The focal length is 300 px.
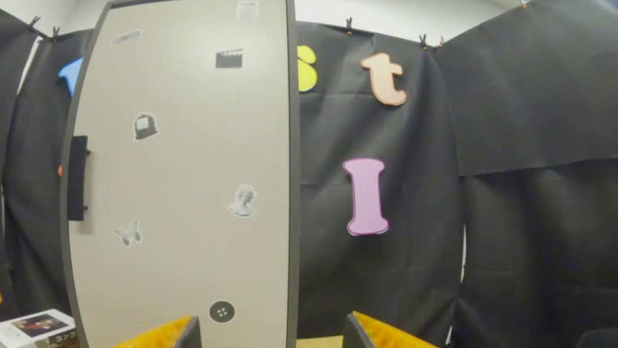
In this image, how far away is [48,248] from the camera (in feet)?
2.35

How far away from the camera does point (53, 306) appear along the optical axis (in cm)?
67.7

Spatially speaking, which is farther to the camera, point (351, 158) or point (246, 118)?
point (351, 158)

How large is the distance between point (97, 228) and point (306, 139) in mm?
819

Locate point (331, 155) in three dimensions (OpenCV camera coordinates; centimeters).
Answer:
(8.4, -7.7, 108.6)

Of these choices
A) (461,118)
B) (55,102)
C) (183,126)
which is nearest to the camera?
(183,126)

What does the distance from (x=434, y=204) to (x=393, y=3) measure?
1204mm

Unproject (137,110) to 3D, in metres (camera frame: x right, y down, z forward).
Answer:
(-0.267, -0.124, 0.409)

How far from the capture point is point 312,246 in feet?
3.35

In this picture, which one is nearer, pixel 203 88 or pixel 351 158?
pixel 203 88

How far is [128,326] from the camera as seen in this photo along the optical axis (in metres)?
0.36

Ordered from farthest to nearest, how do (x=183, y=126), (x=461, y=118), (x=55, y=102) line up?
(x=461, y=118) > (x=55, y=102) > (x=183, y=126)

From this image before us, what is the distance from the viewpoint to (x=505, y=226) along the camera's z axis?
35.92 inches

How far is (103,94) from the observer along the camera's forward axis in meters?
0.40

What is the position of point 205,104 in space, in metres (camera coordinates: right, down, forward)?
(-0.158, -0.126, 0.433)

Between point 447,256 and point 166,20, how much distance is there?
1279 millimetres

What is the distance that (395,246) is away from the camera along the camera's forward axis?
3.529 feet

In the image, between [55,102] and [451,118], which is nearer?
[55,102]

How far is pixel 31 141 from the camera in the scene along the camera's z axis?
2.497 ft

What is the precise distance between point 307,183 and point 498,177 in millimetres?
731

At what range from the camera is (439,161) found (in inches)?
45.14

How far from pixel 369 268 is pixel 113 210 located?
91.9cm

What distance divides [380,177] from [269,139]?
0.73 meters
